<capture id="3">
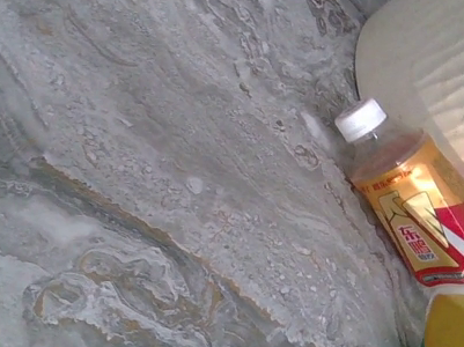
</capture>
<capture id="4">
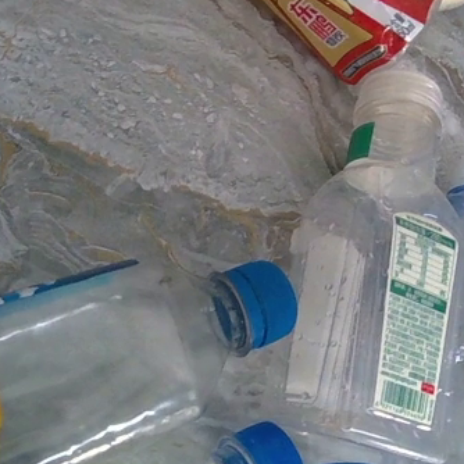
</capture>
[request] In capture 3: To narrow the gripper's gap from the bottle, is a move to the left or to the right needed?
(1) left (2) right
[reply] (2) right
